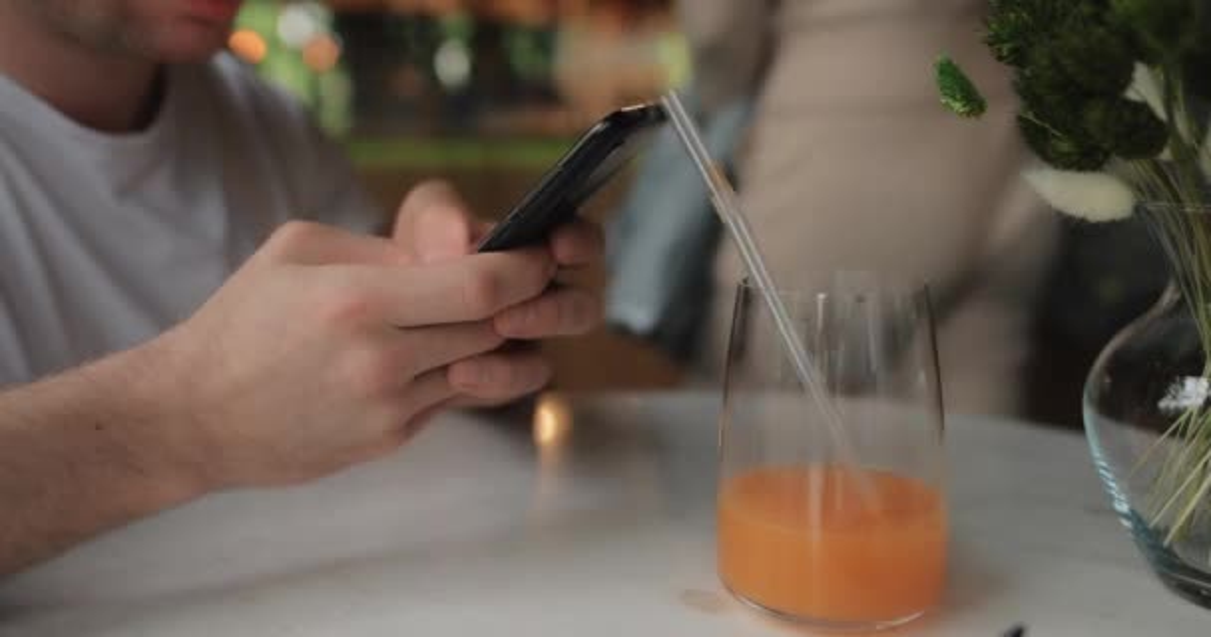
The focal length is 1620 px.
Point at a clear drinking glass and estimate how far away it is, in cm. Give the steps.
Location: (837, 468)
Edges: (833, 628), (837, 273)
Size in pixels = √((837 − 833)² + (628 − 273)²) = 355 px
Physical size ≈ 11.8 cm
Distance = focal length × physical size / size in pixels = 1620 × 11.8 / 355 = 53.8 cm
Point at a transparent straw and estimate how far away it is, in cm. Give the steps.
Location: (765, 283)
Edges: (670, 92), (873, 502)
Size in pixels = √((873 − 670)² + (502 − 92)²) = 458 px
Physical size ≈ 15.5 cm
Distance = focal length × physical size / size in pixels = 1620 × 15.5 / 458 = 54.8 cm
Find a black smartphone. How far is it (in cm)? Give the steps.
Location: (576, 178)
Edges: (481, 251), (658, 104)
Size in pixels = √((658 − 481)² + (251 − 104)²) = 230 px
Physical size ≈ 7.6 cm
Distance = focal length × physical size / size in pixels = 1620 × 7.6 / 230 = 53.5 cm
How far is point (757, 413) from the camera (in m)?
0.547
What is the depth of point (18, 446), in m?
0.578
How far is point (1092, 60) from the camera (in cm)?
48.1
